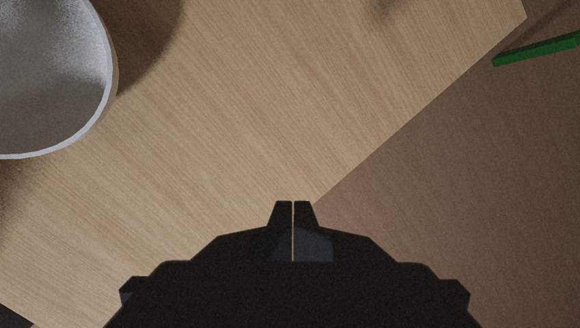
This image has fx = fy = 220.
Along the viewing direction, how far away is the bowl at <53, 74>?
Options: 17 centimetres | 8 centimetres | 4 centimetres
17 centimetres
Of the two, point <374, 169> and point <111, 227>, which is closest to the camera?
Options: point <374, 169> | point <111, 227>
point <111, 227>
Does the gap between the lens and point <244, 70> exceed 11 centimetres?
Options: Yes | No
Yes
